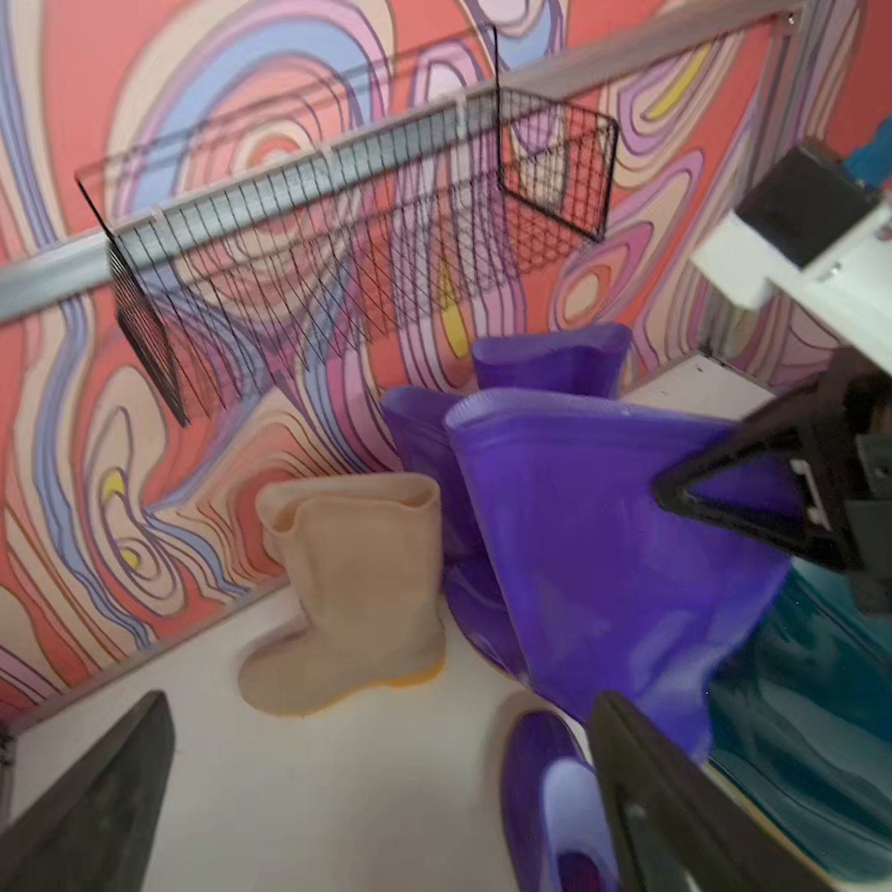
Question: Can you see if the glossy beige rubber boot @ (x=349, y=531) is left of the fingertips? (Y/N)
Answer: Y

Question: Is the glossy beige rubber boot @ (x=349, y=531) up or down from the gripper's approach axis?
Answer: Down.

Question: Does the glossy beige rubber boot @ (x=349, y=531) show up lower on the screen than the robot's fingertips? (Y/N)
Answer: N.

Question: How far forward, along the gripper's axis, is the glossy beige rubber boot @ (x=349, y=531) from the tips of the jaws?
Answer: Roughly 28.3 centimeters.

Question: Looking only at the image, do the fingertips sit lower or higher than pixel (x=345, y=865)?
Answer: Higher.

